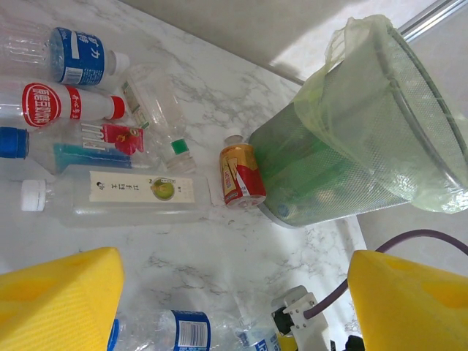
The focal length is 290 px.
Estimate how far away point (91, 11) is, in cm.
44.4
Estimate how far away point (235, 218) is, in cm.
46.9
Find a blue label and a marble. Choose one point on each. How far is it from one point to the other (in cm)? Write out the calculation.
Blue label: at (192, 325), depth ≈ 30.2 cm
Marble: at (231, 261), depth ≈ 43.2 cm
Difference in the image plane ≈ 5.0 cm
Depth difference = 43.2 - 30.2 = 13.0 cm
Straight-line distance = √(difference in the image plane² + depth difference²) = √(5.0² + 13.0²) = 13.9 cm
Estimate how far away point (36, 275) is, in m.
0.073
